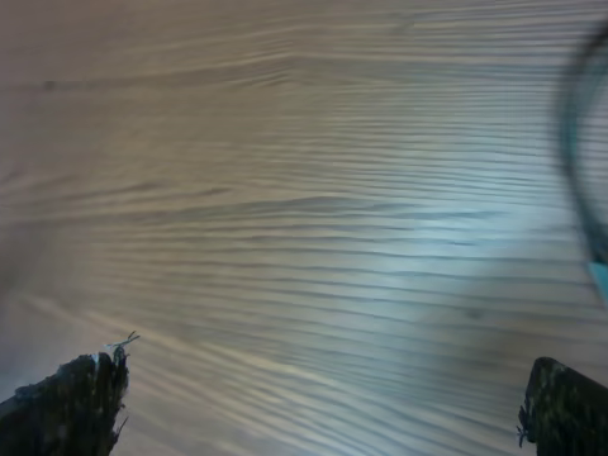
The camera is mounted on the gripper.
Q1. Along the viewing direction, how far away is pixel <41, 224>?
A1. ~41.5cm

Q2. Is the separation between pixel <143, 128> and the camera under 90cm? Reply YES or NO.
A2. YES

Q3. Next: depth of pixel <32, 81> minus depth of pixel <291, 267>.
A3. ~14.7cm

